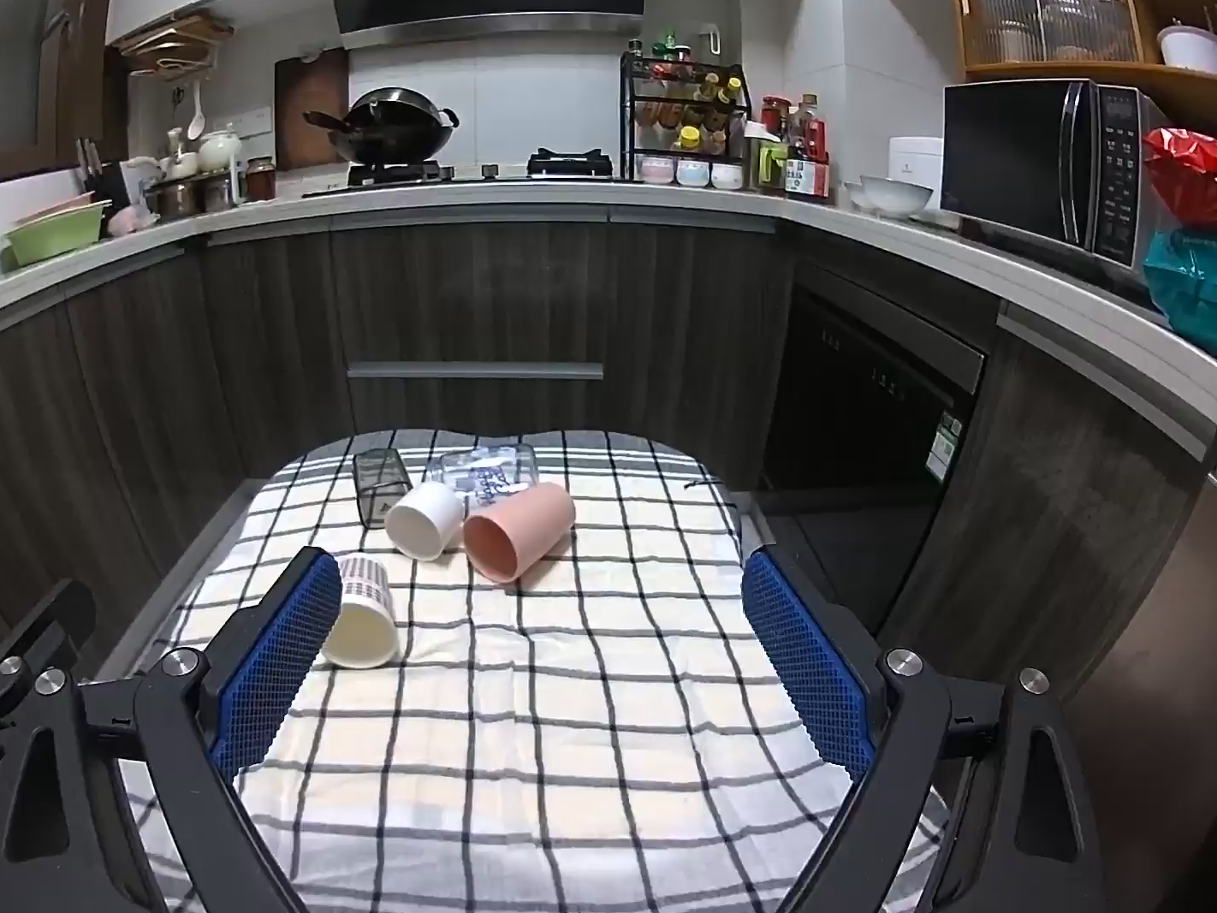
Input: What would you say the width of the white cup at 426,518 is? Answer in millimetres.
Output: 62 mm
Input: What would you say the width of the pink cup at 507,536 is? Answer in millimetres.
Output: 66 mm
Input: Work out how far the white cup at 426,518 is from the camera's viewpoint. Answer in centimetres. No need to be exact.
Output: 49 cm
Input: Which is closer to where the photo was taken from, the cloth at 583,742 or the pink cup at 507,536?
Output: The cloth
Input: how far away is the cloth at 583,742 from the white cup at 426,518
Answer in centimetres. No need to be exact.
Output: 26 cm
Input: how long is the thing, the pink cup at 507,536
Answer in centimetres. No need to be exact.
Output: 12 cm
